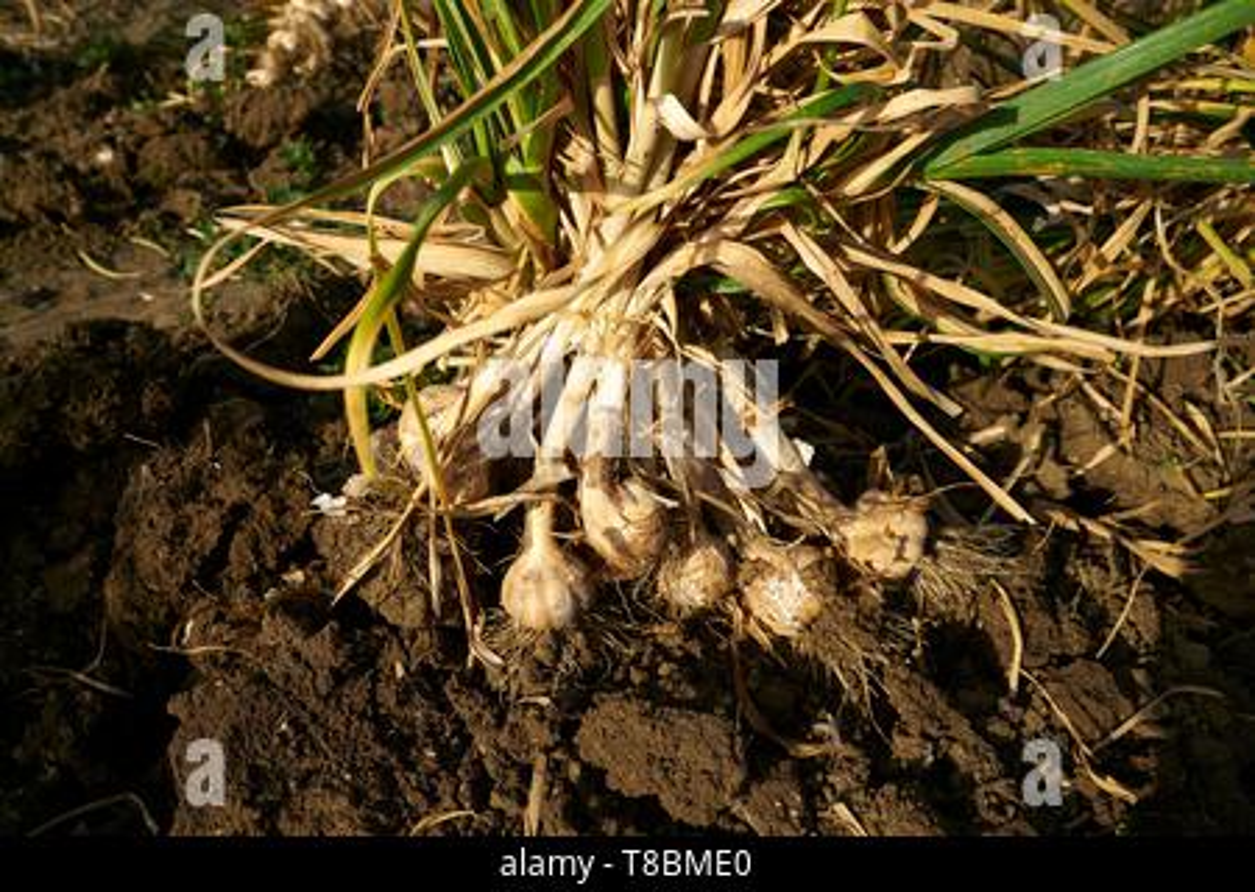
To grasp the harvested garlic at (545, 578), what opening width is needed? Roughly is fine.
=> approx. 0.05 m
The harvested garlic at (545, 578) — real length? Roughly is fine.
=> approx. 0.07 m
What's farther from the viewpoint: the green grass blade at (386, 310) or the harvested garlic at (545, 578)?
=> the harvested garlic
